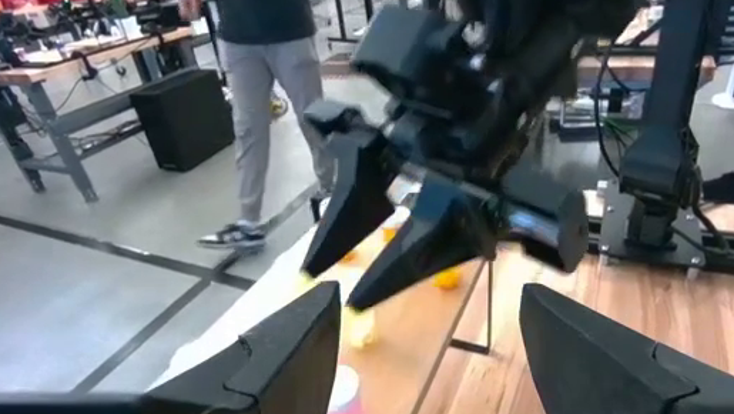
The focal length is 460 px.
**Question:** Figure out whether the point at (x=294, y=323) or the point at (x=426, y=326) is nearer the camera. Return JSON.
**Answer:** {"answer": "point at (x=294, y=323)"}

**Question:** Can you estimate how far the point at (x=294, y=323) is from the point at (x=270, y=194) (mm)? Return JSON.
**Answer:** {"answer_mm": 2823}

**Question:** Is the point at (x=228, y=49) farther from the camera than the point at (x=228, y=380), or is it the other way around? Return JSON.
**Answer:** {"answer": "point at (x=228, y=49)"}

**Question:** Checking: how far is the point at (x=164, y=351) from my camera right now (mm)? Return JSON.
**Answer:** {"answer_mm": 1797}

